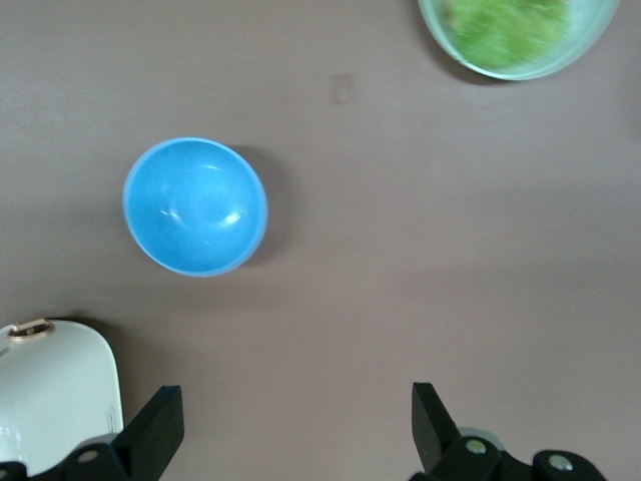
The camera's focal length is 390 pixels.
The width of the bowl @ [194, 200] is 137 mm.
Between the white appliance @ [58, 375] and the bowl @ [194, 200], the distance is 218 mm.
